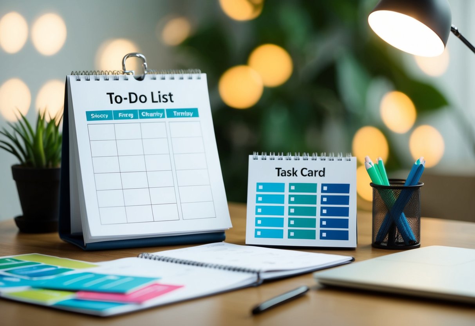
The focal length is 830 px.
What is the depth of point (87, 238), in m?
1.109
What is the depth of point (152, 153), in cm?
119.3
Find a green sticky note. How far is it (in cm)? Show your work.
Position in the image: (56, 261)
Opposite edges: (15, 256), (97, 265)
Size in the image = sqrt((97 - 15)^2 + (265 - 256)^2) = 82 px
Physical size: about 10.3 cm
Depth = focal length * physical size / size in the image = 830 * 10.3 / 82 = 104.3 cm
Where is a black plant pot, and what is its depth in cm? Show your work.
Position in the image: (37, 198)
Opposite edges: (35, 167), (40, 232)
Size in the image = sqrt((40 - 35)^2 + (232 - 167)^2) = 65 px
Physical size: about 10.0 cm
Depth = focal length * physical size / size in the image = 830 * 10.0 / 65 = 127.7 cm
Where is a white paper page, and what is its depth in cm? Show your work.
Position in the image: (252, 256)
Opposite edges: (153, 254), (349, 259)
Size in the image = sqrt((349 - 153)^2 + (259 - 254)^2) = 196 px
Physical size: about 24.8 cm
Depth = focal length * physical size / size in the image = 830 * 24.8 / 196 = 105.0 cm
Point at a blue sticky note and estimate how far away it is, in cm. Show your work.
Position in the image: (95, 283)
Opposite edges: (35, 285), (157, 279)
Size in the image = sqrt((157 - 35)^2 + (285 - 279)^2) = 122 px
Physical size: about 13.5 cm
Depth = focal length * physical size / size in the image = 830 * 13.5 / 122 = 91.8 cm
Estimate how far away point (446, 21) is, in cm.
113.0
